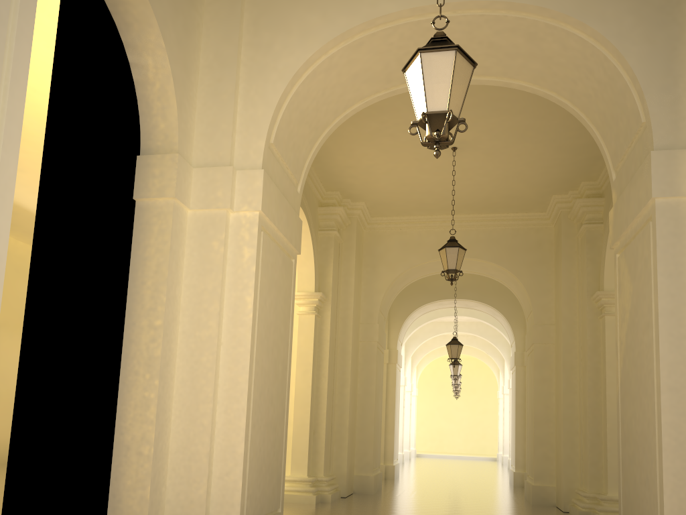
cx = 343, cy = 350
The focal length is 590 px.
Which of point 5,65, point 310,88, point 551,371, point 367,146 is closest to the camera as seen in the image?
point 5,65

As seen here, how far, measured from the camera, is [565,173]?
11448 mm

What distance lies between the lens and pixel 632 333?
5.70m

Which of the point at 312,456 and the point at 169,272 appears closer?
the point at 169,272

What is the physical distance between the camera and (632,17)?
5.33m

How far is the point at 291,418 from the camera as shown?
12372 mm

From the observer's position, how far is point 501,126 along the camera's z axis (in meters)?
9.81

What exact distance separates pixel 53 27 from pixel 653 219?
789 centimetres

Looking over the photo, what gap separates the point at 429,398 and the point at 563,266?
28.0 metres

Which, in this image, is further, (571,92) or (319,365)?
(319,365)

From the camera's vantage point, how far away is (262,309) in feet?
19.4

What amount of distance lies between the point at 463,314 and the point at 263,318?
18.4m

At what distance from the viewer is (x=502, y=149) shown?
1058cm

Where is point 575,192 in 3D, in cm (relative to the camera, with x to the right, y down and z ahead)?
(484, -331, 1222)

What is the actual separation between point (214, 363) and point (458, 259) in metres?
5.93

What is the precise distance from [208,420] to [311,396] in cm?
656

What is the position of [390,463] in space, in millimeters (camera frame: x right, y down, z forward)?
(1452, 3436, 18040)

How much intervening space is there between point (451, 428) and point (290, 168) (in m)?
34.5

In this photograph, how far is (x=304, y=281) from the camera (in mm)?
12239

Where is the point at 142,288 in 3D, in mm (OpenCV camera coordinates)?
(-1870, -582, 5469)

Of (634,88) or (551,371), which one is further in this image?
(551,371)

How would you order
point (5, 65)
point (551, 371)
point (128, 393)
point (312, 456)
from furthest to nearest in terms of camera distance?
point (551, 371), point (312, 456), point (128, 393), point (5, 65)

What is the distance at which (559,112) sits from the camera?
30.5ft
